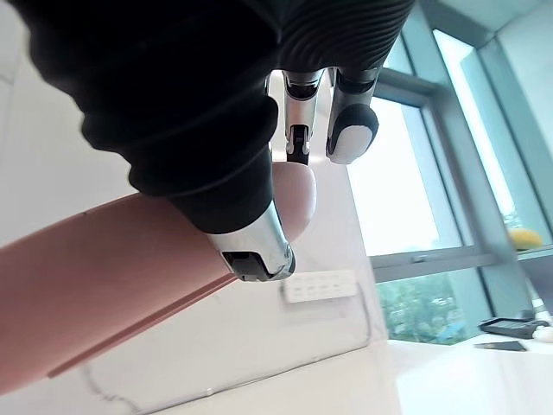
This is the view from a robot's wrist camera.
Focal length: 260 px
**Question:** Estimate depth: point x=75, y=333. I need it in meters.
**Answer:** 0.083m from the camera.

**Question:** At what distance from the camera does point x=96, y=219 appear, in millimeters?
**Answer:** About 86mm.

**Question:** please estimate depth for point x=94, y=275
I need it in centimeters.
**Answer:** Estimated at 8.1cm.

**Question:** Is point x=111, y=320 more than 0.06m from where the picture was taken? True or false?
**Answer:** true

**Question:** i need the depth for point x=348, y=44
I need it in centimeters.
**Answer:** Maybe 8.1cm.

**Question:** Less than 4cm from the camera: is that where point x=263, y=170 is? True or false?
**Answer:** false

